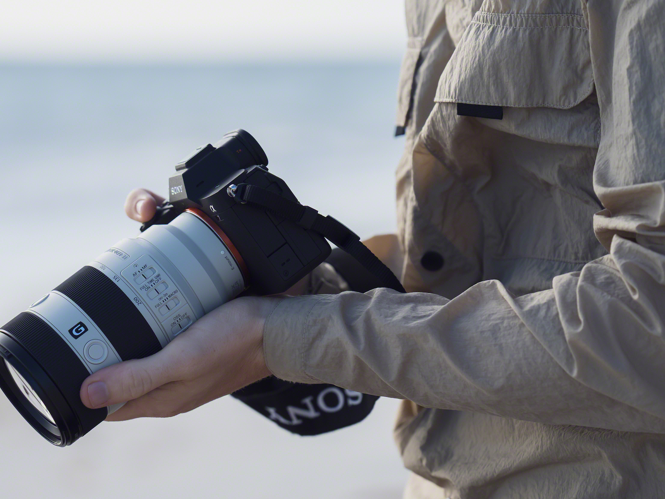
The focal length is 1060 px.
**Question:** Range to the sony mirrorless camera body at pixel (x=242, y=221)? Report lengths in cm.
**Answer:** 65.9 cm

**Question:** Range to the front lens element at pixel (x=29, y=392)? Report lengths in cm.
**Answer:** 64.7 cm

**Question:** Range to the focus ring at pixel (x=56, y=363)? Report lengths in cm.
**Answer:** 60.5 cm

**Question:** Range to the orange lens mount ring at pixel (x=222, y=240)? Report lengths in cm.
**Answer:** 66.1 cm

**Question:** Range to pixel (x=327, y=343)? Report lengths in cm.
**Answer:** 60.1 cm

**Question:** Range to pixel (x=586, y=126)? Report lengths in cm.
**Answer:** 58.8 cm

